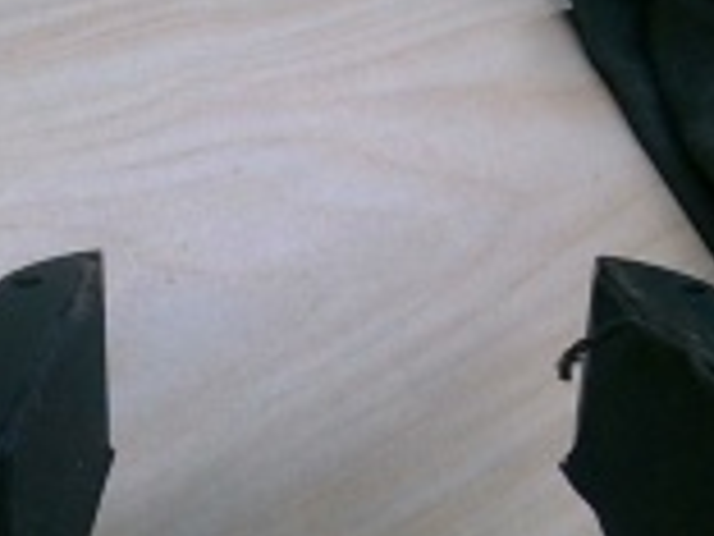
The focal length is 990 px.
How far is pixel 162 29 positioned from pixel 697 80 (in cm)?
8.8

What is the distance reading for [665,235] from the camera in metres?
0.163

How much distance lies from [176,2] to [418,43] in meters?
0.041

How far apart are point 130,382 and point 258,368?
0.017 meters

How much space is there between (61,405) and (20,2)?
93 mm

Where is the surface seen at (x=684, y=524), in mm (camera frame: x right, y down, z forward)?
(26, 21, 83)

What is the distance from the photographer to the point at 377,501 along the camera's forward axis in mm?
125

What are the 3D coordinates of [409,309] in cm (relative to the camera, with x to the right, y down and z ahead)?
(0.7, 0.6, 14.2)

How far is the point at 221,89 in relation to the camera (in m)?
0.153

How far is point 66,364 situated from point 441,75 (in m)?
0.101

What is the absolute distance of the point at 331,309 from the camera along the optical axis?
0.138 m

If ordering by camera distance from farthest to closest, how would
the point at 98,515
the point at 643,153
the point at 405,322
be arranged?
the point at 643,153
the point at 405,322
the point at 98,515

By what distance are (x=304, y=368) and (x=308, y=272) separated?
0.050 feet

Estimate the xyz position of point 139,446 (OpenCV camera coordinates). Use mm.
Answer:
(-27, 22, 120)

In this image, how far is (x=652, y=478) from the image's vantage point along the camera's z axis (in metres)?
0.088

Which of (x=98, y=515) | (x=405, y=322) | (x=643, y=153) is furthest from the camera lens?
(x=643, y=153)

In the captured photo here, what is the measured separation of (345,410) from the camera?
13.0 cm

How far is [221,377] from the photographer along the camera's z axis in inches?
5.04

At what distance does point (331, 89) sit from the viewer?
0.159 meters

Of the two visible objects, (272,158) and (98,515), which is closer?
(98,515)

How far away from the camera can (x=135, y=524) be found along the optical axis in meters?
0.114

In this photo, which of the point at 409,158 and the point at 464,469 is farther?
the point at 409,158
